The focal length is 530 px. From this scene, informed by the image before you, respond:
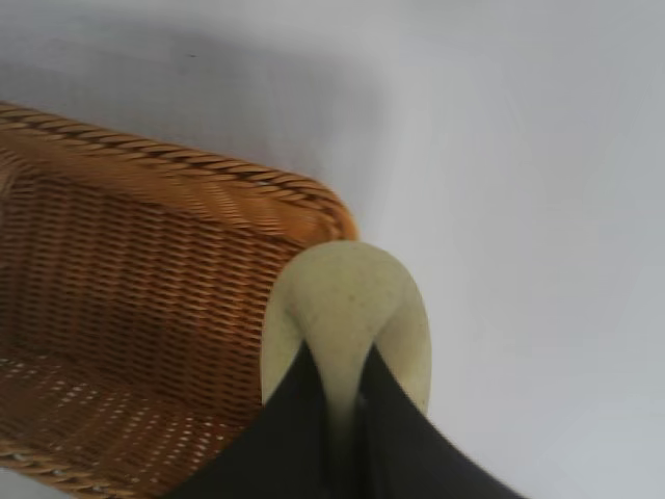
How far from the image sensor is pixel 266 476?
0.068m

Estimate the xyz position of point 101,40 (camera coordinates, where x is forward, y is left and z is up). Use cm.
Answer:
(37.0, 16.1, 13.5)

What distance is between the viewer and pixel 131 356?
1.162 ft

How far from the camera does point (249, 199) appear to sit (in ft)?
0.936

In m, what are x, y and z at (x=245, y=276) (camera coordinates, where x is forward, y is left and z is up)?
(0.344, 0.058, -0.026)

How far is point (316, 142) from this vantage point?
346 millimetres

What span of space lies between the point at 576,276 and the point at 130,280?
0.926 feet

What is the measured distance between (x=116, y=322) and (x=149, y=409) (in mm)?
61

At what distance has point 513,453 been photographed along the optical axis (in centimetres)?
32.3

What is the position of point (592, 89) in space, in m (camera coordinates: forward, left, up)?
(0.324, -0.155, 0.088)

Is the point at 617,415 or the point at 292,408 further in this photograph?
the point at 617,415

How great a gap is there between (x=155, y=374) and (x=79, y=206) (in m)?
0.124

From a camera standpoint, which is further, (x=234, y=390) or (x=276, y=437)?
(x=234, y=390)

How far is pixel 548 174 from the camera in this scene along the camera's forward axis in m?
0.326

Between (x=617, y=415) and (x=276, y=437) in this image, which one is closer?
(x=276, y=437)

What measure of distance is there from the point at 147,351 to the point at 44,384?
0.206ft

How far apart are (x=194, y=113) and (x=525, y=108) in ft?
0.697

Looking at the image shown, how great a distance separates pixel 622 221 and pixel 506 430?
0.143 m

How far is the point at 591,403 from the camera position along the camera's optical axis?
318 mm

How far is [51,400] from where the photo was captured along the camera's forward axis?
0.325 metres

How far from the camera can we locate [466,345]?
0.329m
